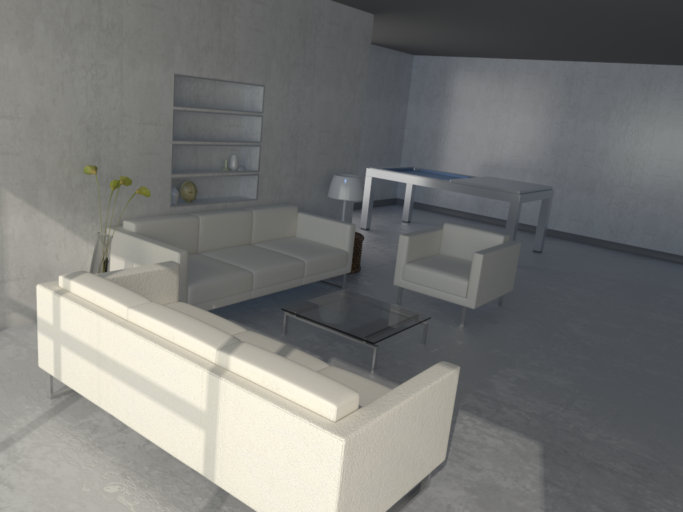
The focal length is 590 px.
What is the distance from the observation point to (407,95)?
9856mm

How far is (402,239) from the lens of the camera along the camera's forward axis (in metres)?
4.87

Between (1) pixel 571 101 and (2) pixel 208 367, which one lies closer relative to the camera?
(2) pixel 208 367

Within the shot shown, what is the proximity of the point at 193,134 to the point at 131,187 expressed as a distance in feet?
2.70

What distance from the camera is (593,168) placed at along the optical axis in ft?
27.3

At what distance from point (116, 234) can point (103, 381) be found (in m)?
1.68

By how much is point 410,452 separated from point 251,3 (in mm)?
3847

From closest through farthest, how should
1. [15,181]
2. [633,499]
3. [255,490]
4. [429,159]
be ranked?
[255,490]
[633,499]
[15,181]
[429,159]

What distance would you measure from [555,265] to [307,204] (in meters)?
3.14

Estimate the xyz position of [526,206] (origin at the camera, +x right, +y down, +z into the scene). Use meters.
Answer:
(2.81, -0.75, 8.97)

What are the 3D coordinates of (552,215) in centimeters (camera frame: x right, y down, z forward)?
(312, -60, 875)

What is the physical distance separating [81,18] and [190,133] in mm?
1280

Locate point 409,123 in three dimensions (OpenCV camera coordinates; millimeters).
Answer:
(1143, -2246, 9984)

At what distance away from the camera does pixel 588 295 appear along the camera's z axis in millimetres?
5864

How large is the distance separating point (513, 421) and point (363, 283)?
96.5 inches

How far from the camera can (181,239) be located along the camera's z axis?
4391mm

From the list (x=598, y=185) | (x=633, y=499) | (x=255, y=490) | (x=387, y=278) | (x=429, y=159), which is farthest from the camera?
(x=429, y=159)

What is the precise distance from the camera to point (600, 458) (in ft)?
9.70

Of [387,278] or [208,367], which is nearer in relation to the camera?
[208,367]

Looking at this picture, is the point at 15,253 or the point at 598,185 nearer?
the point at 15,253

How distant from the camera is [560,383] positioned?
12.4 feet

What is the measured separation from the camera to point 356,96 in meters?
6.09

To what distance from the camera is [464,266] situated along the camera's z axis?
16.1 ft
